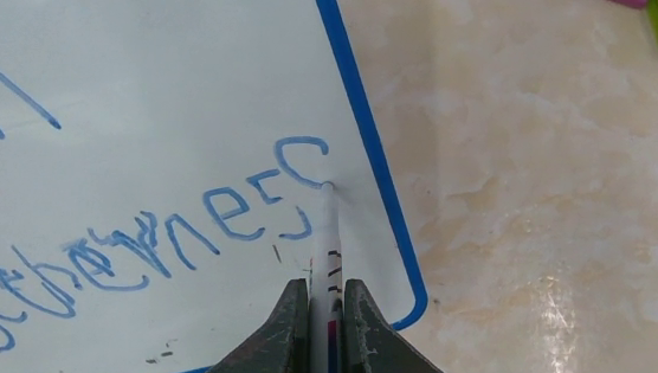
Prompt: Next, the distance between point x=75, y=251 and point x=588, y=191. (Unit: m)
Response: Estimated: 0.242 m.

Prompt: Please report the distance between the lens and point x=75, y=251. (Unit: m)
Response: The depth is 0.209 m.

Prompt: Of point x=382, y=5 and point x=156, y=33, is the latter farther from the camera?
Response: nope

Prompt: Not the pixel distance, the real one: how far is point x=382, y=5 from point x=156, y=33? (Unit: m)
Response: ~0.174 m

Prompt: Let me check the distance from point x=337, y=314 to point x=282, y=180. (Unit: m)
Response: Somewhere around 0.086 m.

